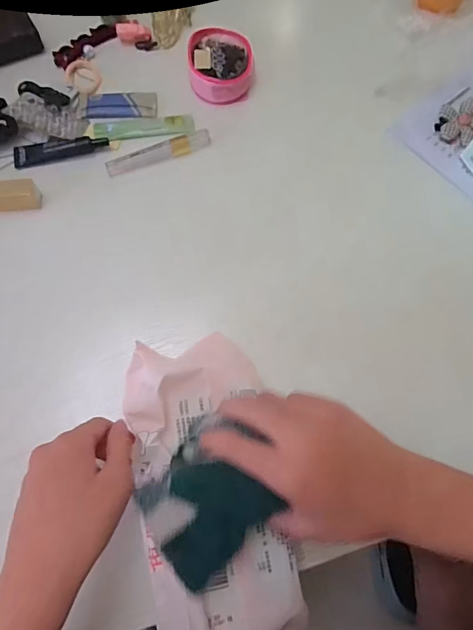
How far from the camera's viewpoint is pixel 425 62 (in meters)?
0.510

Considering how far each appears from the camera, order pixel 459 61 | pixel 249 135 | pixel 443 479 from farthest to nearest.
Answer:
pixel 249 135 > pixel 459 61 > pixel 443 479

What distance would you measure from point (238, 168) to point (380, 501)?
46.4 centimetres

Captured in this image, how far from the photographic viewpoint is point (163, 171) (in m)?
0.567

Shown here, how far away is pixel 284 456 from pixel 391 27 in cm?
57.5

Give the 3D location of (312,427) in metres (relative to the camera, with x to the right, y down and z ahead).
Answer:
(0.049, 0.073, 0.273)

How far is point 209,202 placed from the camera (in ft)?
1.921

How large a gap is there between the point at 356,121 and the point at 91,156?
13.15 inches

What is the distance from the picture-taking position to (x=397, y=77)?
52.3 cm

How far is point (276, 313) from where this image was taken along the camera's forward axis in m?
0.599

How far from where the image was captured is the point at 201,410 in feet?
1.143

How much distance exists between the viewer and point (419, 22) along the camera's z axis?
1.747ft

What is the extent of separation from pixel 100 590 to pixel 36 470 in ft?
0.454

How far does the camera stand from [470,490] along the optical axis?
25.6 centimetres

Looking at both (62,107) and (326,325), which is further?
(326,325)

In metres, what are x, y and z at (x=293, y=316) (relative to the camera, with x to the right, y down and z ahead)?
(0.081, 0.002, 0.595)

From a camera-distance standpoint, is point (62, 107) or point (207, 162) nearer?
point (62, 107)

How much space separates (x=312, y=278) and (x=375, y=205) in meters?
0.124

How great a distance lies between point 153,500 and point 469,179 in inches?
18.69

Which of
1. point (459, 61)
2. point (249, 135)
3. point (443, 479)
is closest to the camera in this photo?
point (443, 479)

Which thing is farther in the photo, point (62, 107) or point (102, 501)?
point (62, 107)

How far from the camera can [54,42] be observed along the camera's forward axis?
20.73 inches

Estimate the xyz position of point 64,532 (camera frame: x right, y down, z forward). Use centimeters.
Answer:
(-10.3, 13.0, 25.1)
